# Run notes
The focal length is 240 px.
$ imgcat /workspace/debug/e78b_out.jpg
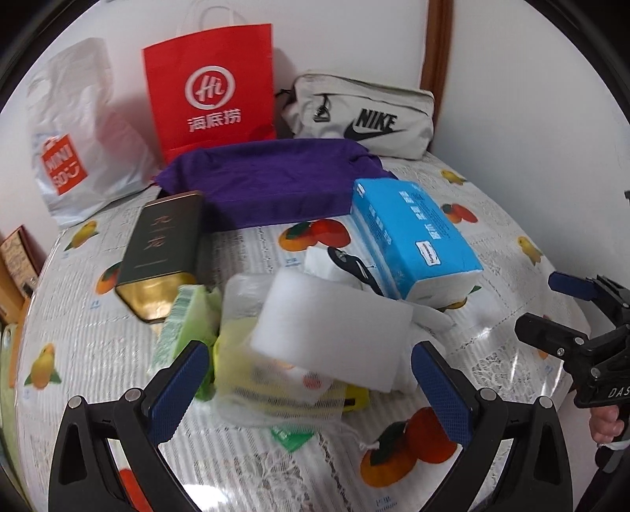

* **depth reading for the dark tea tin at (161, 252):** 17.1 centimetres
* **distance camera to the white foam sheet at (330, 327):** 12.4 centimetres
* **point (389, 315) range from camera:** 12.7 centimetres
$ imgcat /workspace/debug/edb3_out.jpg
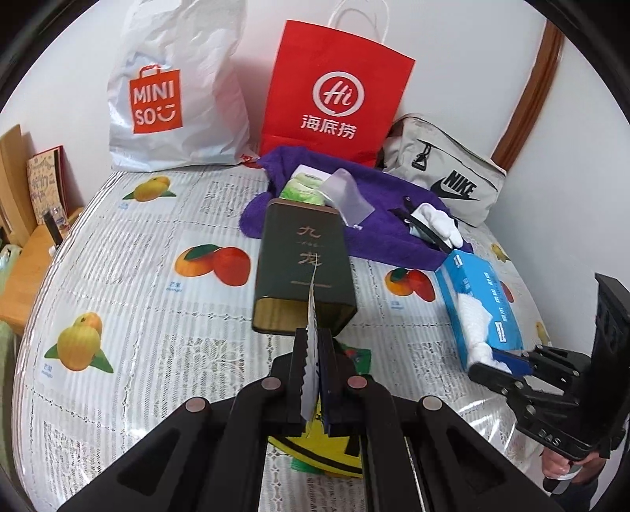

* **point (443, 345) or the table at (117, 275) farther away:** point (443, 345)
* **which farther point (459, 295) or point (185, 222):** point (185, 222)
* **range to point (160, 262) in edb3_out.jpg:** 22.6 centimetres
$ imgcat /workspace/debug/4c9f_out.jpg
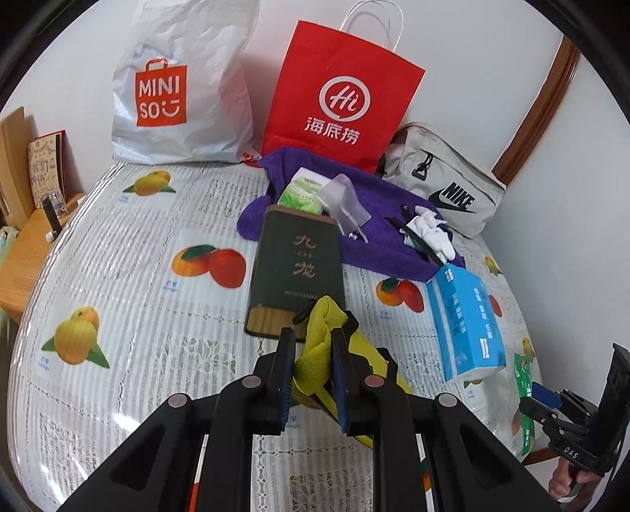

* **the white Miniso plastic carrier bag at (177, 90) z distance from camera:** 20.8 centimetres
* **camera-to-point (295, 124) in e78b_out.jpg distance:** 43.8 centimetres
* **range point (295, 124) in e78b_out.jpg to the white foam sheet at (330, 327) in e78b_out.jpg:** 46.5 centimetres
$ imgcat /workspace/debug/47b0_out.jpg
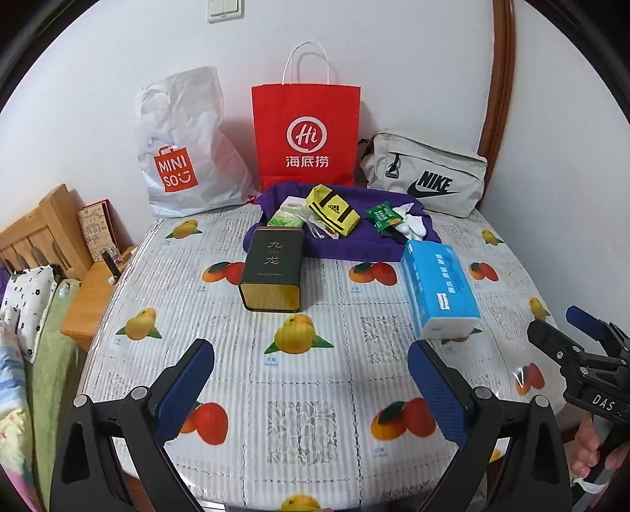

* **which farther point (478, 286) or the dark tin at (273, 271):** point (478, 286)
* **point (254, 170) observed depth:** 56.9 centimetres
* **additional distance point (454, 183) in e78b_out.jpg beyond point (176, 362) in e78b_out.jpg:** 34.0 centimetres
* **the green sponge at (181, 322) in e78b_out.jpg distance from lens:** 13.8 centimetres
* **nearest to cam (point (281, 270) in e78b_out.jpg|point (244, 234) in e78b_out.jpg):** point (281, 270) in e78b_out.jpg
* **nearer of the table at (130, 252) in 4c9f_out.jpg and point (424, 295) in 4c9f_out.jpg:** the table at (130, 252) in 4c9f_out.jpg
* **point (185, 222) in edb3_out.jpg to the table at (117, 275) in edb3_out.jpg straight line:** 10.8 centimetres
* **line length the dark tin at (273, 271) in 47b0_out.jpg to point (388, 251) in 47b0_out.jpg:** 20.9 centimetres
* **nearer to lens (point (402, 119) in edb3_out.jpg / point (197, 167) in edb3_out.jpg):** point (197, 167) in edb3_out.jpg
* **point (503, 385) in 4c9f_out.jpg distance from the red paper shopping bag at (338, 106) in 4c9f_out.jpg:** 54.2 centimetres
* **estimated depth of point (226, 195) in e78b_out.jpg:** 32.3 centimetres
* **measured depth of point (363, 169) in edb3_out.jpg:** 42.3 centimetres
